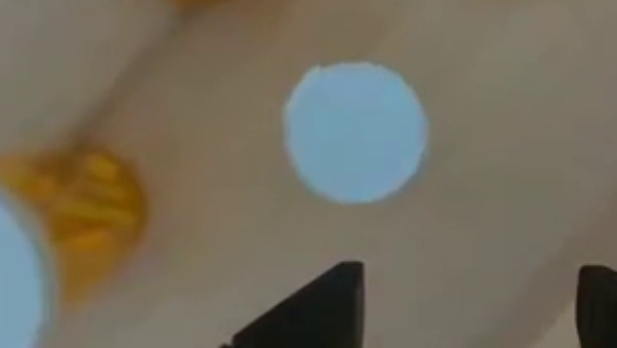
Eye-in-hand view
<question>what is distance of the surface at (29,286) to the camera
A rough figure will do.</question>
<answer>Approximately 123 mm</answer>
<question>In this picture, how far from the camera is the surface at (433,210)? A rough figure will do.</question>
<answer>Approximately 181 mm</answer>
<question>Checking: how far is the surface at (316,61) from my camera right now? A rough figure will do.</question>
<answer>Approximately 177 mm</answer>
